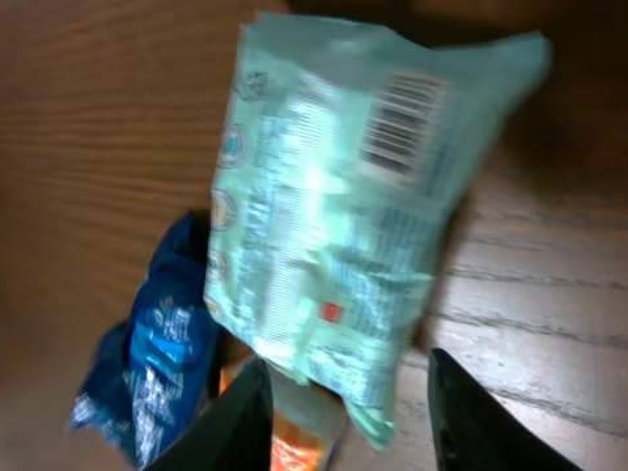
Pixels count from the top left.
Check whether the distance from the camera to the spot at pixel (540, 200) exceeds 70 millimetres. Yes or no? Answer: yes
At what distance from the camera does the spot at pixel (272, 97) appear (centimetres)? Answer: 11.3 centimetres
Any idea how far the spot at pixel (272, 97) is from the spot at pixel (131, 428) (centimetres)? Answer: 17.5 centimetres
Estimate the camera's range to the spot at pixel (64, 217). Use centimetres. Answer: 26.1 centimetres
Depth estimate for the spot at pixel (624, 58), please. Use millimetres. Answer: 92 millimetres
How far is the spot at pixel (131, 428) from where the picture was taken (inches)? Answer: 8.1 inches
